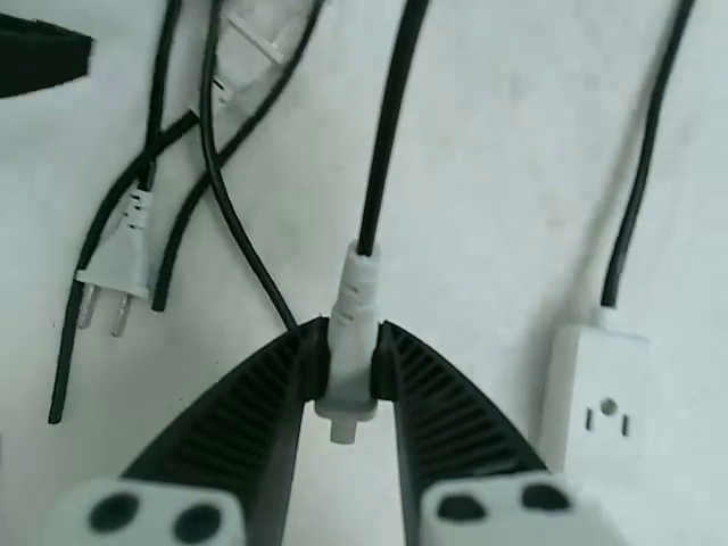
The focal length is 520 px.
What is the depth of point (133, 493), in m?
0.075
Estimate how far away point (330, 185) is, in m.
0.199
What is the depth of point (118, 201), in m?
0.200
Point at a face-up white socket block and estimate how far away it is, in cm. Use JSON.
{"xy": [598, 398], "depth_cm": 17.8}
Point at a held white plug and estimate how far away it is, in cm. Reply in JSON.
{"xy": [354, 284], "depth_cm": 11.9}
